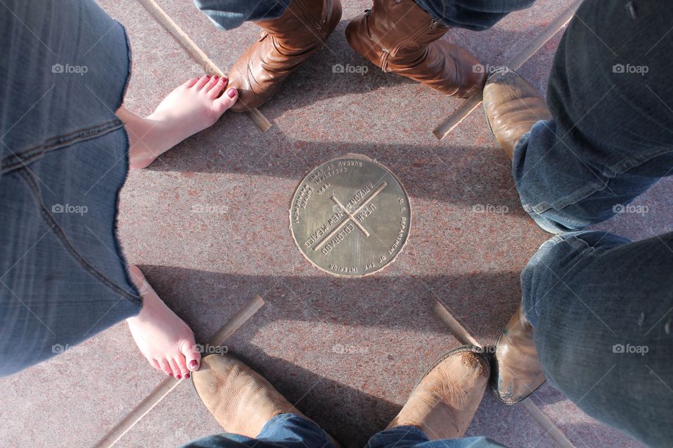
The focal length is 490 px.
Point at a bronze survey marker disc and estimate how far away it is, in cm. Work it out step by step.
Position in the image: (350, 215)
Endpoints: (337, 274), (362, 155)
Apparent size = √((362 − 337)² + (274 − 155)²) = 122 px
Physical size ≈ 19.6 cm
Depth = focal length × physical size / apparent size = 490 × 19.6 / 122 = 78.7 cm
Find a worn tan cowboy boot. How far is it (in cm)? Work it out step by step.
Position in the image: (238, 395)
Endpoints: (199, 369), (304, 416)
Apparent size = √((304 − 199)² + (416 − 369)²) = 115 px
Physical size ≈ 17.7 cm
Depth = focal length × physical size / apparent size = 490 × 17.7 / 115 = 75.4 cm
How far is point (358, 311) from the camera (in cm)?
78.0
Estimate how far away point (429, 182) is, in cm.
79.9
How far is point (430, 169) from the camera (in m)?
0.801
